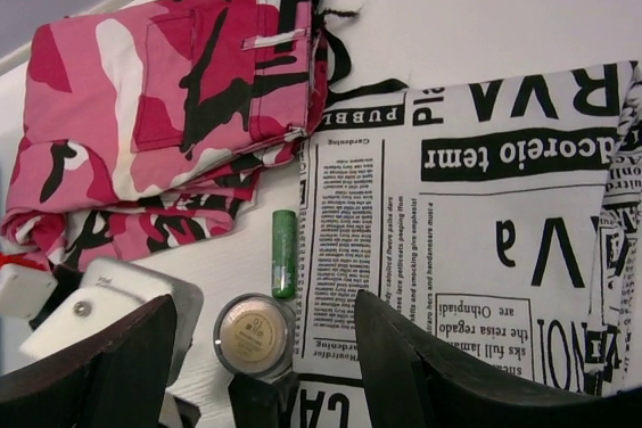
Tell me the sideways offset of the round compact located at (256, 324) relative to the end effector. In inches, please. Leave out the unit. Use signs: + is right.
-0.4
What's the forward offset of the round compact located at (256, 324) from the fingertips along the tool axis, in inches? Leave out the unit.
3.3
